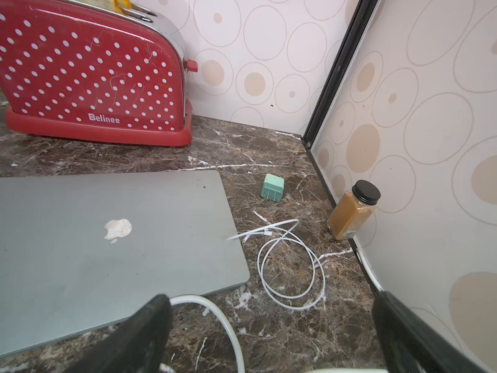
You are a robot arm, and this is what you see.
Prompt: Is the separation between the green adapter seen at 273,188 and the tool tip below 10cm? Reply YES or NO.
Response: NO

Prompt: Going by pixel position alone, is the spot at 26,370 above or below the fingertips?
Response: below

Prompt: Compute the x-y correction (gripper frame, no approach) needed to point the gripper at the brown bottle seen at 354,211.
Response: right 13.2cm and down 10.0cm

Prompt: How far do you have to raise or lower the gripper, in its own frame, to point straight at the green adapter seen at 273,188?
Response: down 9.5cm

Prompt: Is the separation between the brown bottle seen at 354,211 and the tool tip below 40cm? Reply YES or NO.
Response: YES

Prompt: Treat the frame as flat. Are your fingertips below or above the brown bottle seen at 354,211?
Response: below

